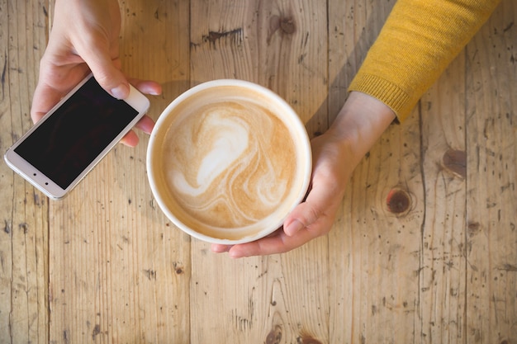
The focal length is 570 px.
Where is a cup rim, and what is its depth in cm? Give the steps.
Location: (296, 129)
Opposite edges: (158, 204), (298, 117)
Size in the image = √((298 − 158)² + (204 − 117)²) = 165 px
Physical size ≈ 14.4 cm
Distance from the camera = focal length × physical size ÷ size in the image = 570 × 14.4 ÷ 165 = 49.7 cm
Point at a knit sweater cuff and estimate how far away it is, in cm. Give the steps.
Location: (384, 93)
Opposite edges: (354, 77), (412, 109)
Size in the image = √((412 − 354)² + (109 − 77)²) = 66 px
Physical size ≈ 6.3 cm
Distance from the camera = focal length × physical size ÷ size in the image = 570 × 6.3 ÷ 66 = 54.4 cm
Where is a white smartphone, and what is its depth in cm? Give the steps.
Location: (73, 137)
Opposite edges: (21, 175), (138, 91)
Size in the image = √((138 − 21)² + (175 − 91)²) = 144 px
Physical size ≈ 13.1 cm
Distance from the camera = focal length × physical size ÷ size in the image = 570 × 13.1 ÷ 144 = 51.9 cm
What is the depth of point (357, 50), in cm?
57.9
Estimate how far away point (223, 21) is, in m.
0.579
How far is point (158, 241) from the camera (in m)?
0.573
